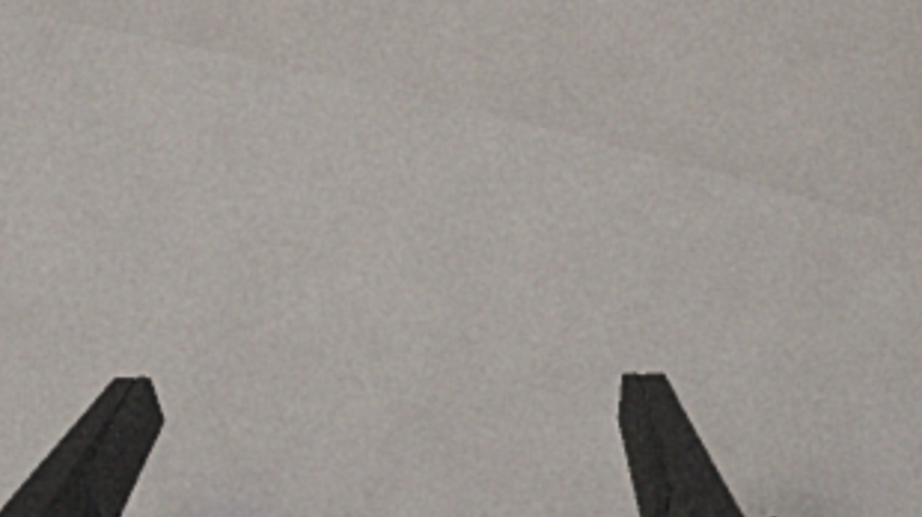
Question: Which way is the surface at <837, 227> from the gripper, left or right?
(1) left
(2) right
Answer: (2) right

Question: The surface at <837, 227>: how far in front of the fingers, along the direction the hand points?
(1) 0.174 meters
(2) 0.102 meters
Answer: (2) 0.102 meters

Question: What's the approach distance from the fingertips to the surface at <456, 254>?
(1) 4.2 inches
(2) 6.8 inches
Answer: (1) 4.2 inches

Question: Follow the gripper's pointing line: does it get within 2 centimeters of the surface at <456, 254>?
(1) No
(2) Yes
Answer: (1) No

